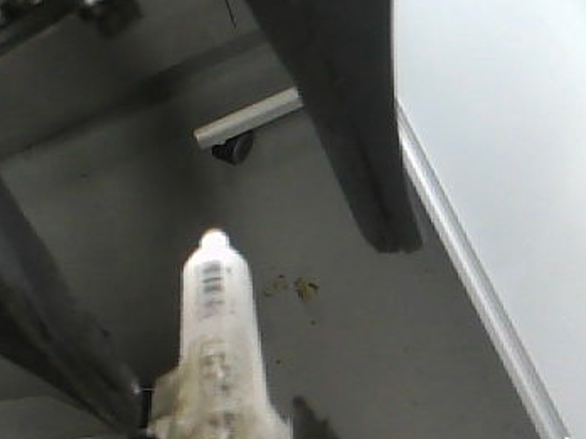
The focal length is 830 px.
[request] Estimate the camera's range to point (442, 419). Measure in cm. Answer in a sentence.
[reply] Seen from the camera, point (442, 419) lies at a depth of 105.9 cm.
[request] Estimate the camera's range to point (127, 105). Measure in cm. Answer in a sentence.
[reply] Seen from the camera, point (127, 105) lies at a depth of 132.0 cm.
[request] Estimate the camera's range to point (169, 396). Measure in cm. Answer in a sentence.
[reply] Seen from the camera, point (169, 396) lies at a depth of 12.5 cm.
